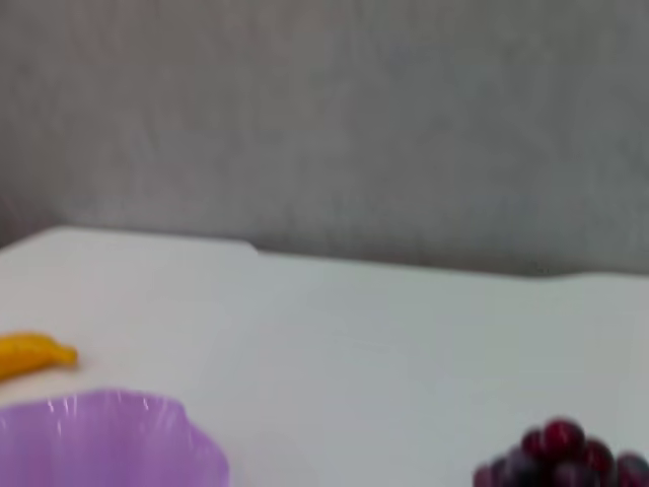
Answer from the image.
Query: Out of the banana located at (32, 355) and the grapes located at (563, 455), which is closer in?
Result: the grapes
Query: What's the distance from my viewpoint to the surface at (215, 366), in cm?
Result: 48.7 centimetres
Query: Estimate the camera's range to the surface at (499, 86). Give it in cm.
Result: 49.8 centimetres
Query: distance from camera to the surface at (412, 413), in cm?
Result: 39.3 centimetres
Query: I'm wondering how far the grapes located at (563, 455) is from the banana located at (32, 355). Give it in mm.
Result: 434 millimetres
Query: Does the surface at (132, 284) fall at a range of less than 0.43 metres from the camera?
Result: no
